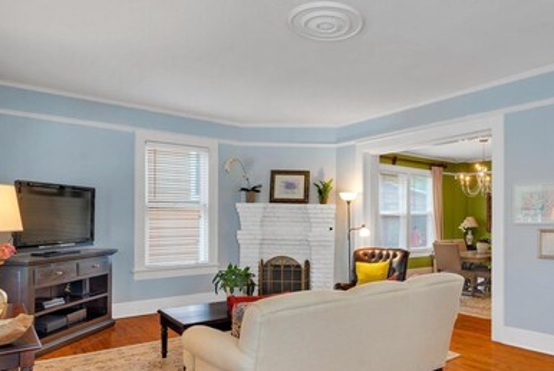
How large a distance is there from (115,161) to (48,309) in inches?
77.1

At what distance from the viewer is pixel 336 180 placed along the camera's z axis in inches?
252

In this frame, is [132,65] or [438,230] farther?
[438,230]

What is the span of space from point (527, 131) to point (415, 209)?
4.96 meters

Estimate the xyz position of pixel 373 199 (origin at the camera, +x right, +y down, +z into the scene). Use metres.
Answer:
(1.44, 0.20, 6.12)

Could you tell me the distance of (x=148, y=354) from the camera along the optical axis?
13.3 feet

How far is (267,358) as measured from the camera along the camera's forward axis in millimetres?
2146

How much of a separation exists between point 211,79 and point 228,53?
0.78 meters

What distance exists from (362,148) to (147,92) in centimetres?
282

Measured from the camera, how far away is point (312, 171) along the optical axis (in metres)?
6.48

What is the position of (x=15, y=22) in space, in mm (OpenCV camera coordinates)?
(-1880, -1177, 3623)

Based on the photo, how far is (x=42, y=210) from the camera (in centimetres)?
484

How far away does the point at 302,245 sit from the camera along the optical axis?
20.1 ft

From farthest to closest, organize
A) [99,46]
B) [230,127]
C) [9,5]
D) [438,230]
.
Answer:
[438,230]
[230,127]
[99,46]
[9,5]

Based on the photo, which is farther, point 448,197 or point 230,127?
point 448,197

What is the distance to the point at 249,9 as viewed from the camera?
10.1 ft

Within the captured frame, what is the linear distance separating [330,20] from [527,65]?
6.61 feet

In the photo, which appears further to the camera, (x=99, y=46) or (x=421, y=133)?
(x=421, y=133)

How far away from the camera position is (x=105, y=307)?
512 cm

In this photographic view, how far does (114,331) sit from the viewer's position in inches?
195

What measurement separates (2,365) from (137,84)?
3690 millimetres

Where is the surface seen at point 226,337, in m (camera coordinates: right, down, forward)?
(-0.27, 0.86, 2.42)

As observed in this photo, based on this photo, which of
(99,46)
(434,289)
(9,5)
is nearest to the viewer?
(434,289)
